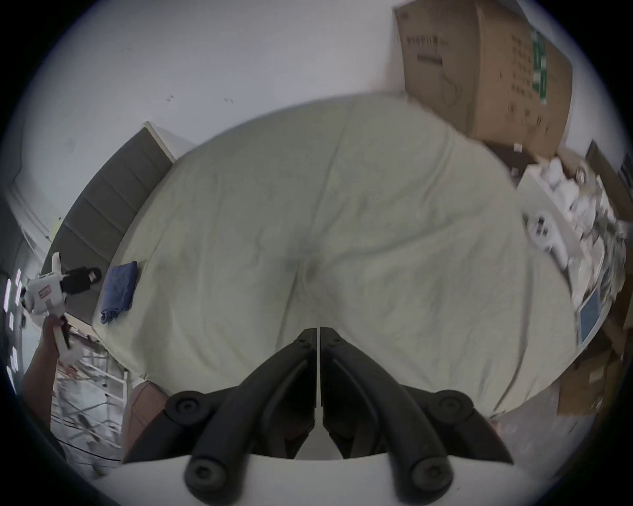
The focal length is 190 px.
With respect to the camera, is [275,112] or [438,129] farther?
[275,112]

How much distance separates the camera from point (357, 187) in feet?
1.100

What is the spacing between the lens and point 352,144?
16.65 inches

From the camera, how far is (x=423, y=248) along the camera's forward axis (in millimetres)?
248

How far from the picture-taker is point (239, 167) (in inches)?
19.78

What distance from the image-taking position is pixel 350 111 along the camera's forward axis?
55.8cm

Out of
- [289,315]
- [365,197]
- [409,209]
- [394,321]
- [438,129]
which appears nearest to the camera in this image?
[394,321]

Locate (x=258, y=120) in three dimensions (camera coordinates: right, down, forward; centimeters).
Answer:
(-29.3, -67.5, 76.5)

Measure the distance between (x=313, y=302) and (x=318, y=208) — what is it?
0.171m

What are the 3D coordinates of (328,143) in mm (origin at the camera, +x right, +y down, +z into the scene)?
(34, -294, 446)

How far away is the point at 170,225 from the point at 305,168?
17.45 inches

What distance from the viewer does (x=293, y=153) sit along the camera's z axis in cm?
46.1

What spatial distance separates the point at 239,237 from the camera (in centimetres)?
34.3

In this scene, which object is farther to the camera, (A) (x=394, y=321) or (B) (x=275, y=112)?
(B) (x=275, y=112)

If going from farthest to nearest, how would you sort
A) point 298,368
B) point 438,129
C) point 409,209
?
point 438,129 → point 409,209 → point 298,368

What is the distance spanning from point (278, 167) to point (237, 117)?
2.517 feet

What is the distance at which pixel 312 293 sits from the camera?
25.2 cm

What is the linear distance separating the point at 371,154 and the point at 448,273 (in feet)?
1.010

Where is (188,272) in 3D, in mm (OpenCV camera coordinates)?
(-273, 41, 337)

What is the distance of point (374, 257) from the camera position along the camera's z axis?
0.849ft

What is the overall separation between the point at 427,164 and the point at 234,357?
0.513 m

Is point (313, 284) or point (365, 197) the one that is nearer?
point (313, 284)

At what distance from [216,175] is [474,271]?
0.707m
